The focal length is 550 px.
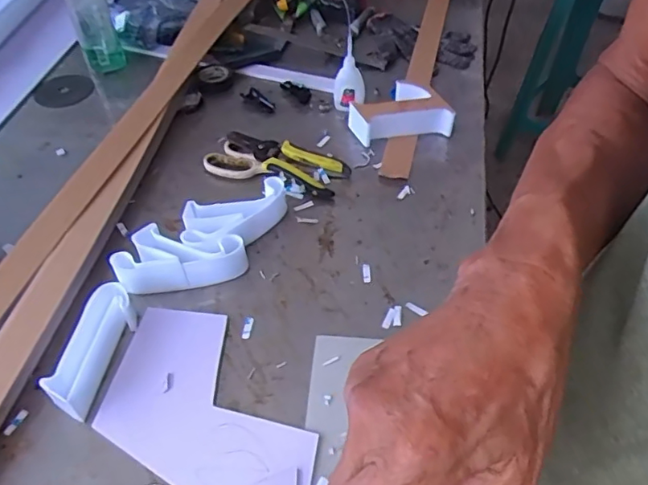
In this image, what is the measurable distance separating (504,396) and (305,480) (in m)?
0.299

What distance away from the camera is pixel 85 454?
1.575 feet

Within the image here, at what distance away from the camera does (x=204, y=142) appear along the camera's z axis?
0.772m

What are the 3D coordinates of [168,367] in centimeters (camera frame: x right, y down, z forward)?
(-15.0, 12.0, 53.0)

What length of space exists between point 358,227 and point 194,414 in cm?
28.5

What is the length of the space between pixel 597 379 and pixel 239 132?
602 mm

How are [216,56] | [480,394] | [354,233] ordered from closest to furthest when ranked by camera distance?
[480,394], [354,233], [216,56]

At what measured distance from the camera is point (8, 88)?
900 mm

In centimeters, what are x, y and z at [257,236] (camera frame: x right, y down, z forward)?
(-7.7, -0.7, 64.0)

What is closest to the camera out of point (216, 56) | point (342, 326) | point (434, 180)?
point (342, 326)

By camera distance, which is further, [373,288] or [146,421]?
[373,288]

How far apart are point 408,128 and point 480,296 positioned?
0.568 metres

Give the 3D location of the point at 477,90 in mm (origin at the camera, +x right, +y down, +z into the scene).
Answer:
(248, -245, 886)

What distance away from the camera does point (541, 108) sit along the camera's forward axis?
2013mm

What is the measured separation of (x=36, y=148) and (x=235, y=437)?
536 mm

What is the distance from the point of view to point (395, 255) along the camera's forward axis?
0.628 metres

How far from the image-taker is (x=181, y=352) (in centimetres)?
54.0

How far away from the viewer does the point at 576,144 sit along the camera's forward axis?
0.320m

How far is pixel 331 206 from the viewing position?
0.682m

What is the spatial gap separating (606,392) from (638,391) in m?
0.016

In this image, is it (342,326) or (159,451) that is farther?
(342,326)

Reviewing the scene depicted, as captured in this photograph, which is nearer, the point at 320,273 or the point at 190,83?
the point at 320,273

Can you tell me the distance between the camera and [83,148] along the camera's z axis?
77.8 centimetres
